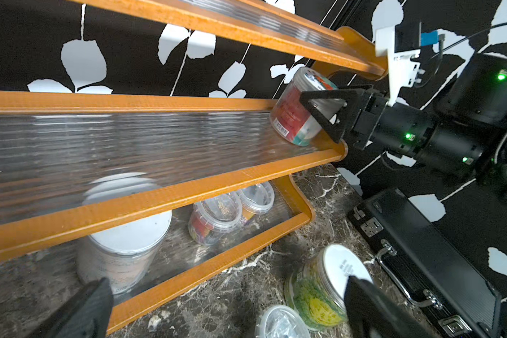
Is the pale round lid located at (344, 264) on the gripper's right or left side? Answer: right
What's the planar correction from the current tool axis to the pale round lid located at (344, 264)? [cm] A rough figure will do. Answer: Shift 16 cm right and 20 cm down.
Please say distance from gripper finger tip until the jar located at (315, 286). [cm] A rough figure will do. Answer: Looks like 29 cm.
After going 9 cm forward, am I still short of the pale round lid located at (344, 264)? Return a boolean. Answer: True
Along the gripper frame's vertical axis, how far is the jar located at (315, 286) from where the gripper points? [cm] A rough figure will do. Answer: Move 21 cm down.
